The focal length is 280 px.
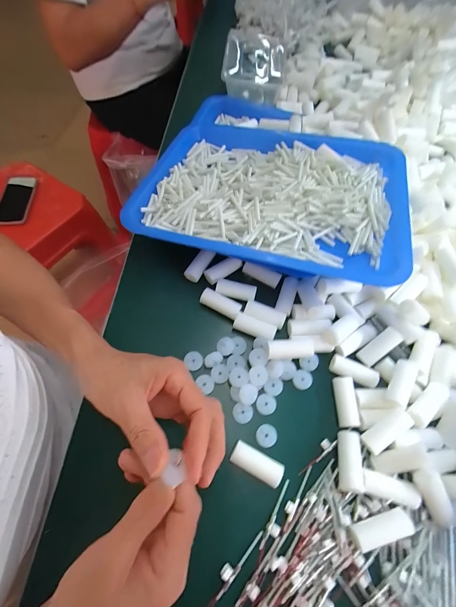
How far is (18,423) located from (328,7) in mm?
996

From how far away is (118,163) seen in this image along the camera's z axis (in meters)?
0.735

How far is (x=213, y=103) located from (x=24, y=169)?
25.66 inches

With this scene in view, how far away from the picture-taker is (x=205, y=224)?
337mm

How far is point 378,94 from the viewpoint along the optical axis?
0.509 m

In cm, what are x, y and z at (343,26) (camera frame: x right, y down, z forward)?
(27.0, -64.8, 64.8)

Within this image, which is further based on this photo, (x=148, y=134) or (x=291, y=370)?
(x=148, y=134)

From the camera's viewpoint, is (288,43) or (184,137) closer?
(184,137)

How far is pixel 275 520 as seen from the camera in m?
0.259

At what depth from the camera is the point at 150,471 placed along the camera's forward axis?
0.179 meters

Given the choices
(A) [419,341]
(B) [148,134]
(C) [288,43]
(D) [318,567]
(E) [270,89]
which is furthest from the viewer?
(B) [148,134]

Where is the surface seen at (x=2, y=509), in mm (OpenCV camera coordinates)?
(-155, 141, 190)

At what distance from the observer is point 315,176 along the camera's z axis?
37.1 cm

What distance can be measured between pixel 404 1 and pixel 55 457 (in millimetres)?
1073

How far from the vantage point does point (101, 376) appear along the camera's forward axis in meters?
0.213

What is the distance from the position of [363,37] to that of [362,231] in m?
0.630

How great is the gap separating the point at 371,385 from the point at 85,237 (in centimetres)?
79.8

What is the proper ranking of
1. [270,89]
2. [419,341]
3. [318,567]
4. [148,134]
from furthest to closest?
[148,134], [270,89], [419,341], [318,567]

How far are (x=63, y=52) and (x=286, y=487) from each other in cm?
92.0

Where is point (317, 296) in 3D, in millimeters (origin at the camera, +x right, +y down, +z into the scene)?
(114, -9, 353)

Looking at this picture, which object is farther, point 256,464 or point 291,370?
point 291,370

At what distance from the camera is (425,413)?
28.1cm

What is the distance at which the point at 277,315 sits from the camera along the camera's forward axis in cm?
33.7
